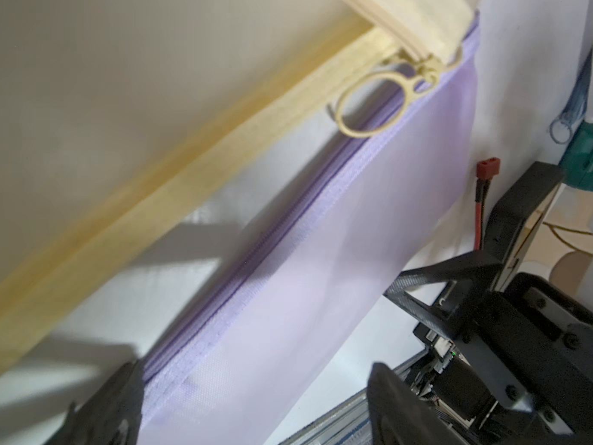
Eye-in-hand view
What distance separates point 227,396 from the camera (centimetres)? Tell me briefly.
The camera sees point 227,396 at a depth of 13.9 centimetres.
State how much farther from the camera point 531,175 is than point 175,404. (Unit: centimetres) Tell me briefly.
How much farther point 531,175 is than point 175,404 from the camera: 21.8 centimetres.
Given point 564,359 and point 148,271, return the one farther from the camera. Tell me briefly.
Seen from the camera, of point 564,359 and point 148,271 the further one is point 564,359.
